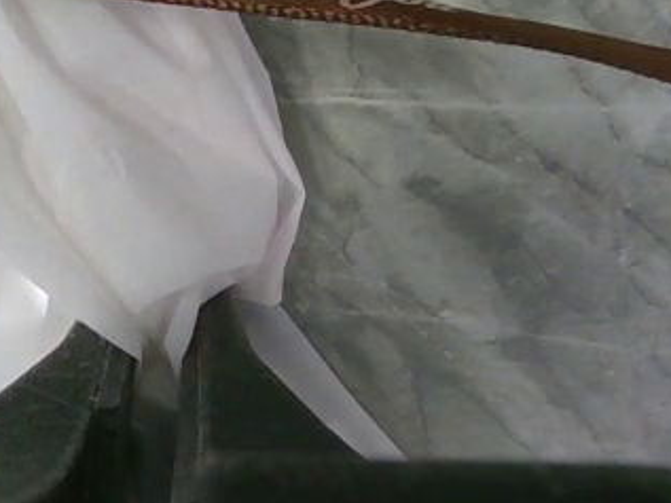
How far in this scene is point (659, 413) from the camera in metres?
0.133

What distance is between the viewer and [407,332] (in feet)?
0.465

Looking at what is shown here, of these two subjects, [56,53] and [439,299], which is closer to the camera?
[56,53]

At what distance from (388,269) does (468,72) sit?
3.4 cm

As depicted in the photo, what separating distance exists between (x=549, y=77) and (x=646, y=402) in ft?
0.161

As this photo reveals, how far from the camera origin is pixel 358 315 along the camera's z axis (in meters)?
0.143

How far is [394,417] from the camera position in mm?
153

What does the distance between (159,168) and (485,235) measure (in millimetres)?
44

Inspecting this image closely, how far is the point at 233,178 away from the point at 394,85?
0.078 ft

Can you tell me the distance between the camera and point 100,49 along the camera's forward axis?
0.108 metres

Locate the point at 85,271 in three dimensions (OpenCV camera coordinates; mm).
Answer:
(-33, 3, 118)

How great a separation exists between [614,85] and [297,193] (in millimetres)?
43

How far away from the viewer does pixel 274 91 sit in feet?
0.410

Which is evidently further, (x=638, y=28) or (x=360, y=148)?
(x=360, y=148)

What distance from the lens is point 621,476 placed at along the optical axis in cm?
3.5

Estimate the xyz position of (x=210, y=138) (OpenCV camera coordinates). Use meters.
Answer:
(-0.016, -0.015, 0.117)

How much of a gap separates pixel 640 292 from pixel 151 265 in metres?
0.062

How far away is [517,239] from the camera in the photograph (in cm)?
12.5

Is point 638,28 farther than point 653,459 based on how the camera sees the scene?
No

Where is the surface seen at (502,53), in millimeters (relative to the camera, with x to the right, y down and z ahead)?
(19, -24, 111)

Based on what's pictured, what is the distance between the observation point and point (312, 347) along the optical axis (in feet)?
0.492
